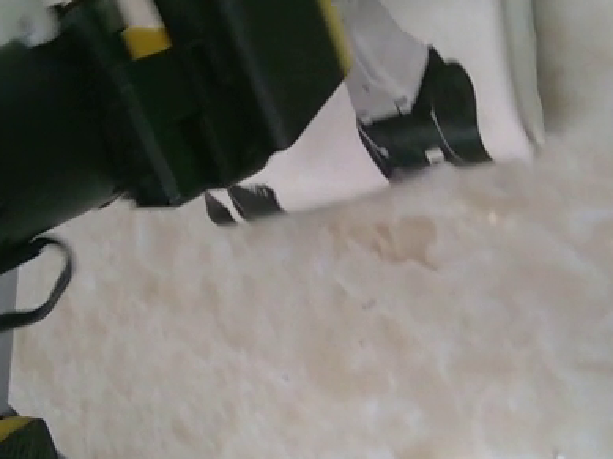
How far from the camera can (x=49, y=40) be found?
184 mm

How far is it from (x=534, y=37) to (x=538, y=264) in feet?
0.338

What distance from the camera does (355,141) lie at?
29.6 cm

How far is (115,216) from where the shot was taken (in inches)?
21.56

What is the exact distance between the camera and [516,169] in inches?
10.93

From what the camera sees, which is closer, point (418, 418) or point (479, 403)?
point (479, 403)

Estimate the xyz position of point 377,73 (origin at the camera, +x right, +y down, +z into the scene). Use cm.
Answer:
(3.3, -7.2, 28.2)

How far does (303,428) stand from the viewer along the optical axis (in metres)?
0.380

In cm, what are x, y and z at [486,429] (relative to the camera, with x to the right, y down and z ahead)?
(8.5, 9.5, 29.0)

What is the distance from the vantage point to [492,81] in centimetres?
24.7

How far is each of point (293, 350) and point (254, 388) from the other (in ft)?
0.160

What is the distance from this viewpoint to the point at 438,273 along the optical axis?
0.308 m

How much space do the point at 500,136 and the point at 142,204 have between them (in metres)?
0.143

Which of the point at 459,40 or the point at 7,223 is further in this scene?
the point at 459,40

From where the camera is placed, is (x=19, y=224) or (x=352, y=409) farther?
(x=352, y=409)

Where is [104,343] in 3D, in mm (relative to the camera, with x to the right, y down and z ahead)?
(-176, 99, 559)

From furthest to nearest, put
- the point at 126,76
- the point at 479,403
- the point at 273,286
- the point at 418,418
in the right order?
the point at 273,286 → the point at 418,418 → the point at 479,403 → the point at 126,76

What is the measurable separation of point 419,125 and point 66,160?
0.487ft

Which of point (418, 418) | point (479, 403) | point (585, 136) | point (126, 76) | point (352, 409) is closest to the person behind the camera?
point (126, 76)

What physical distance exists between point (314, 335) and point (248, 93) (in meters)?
0.214

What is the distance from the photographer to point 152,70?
0.567 ft

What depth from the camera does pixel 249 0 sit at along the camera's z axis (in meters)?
0.182

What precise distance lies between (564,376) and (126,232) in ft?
1.255
